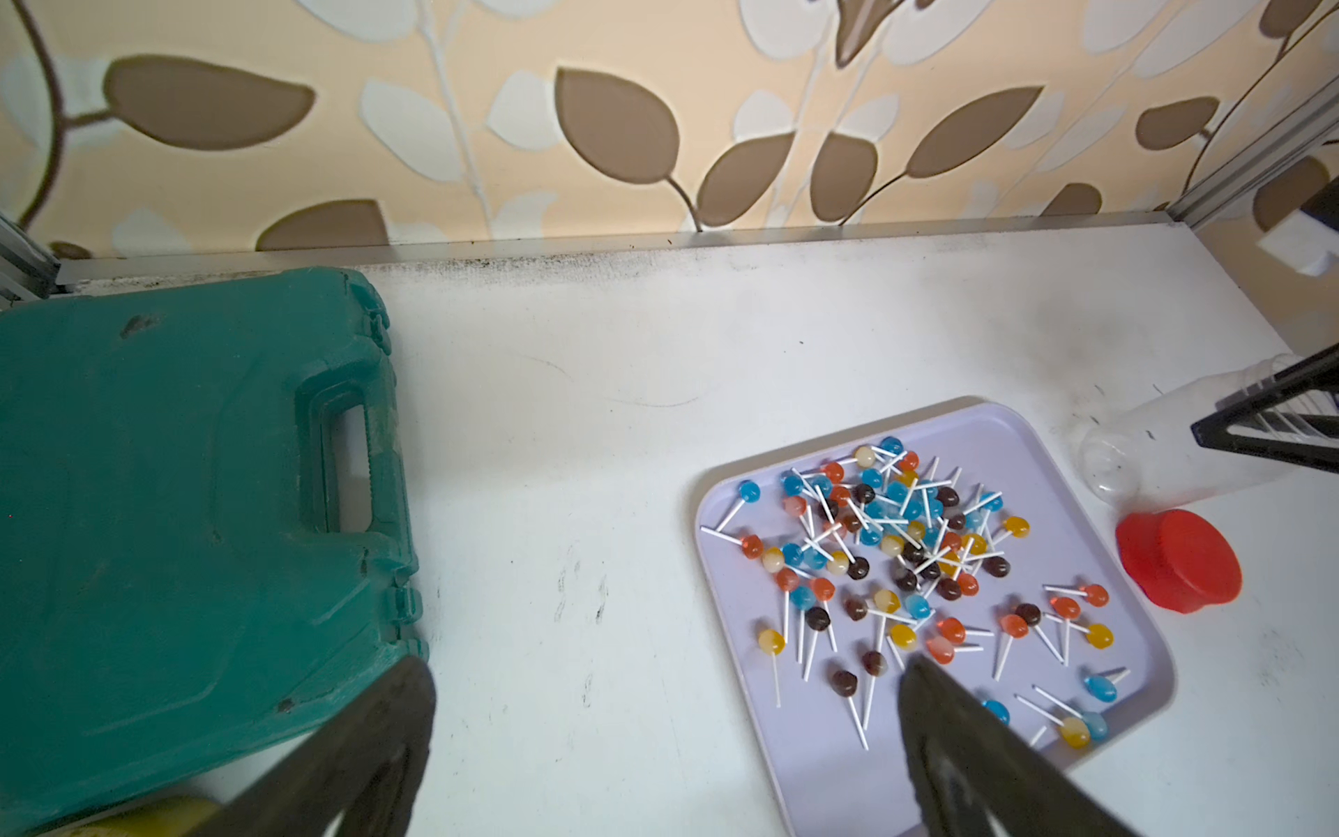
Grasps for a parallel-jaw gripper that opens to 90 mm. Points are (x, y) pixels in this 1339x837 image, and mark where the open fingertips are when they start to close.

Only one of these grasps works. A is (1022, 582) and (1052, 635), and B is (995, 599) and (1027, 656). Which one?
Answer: B

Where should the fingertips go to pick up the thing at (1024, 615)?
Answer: [[999, 594], [1029, 648]]

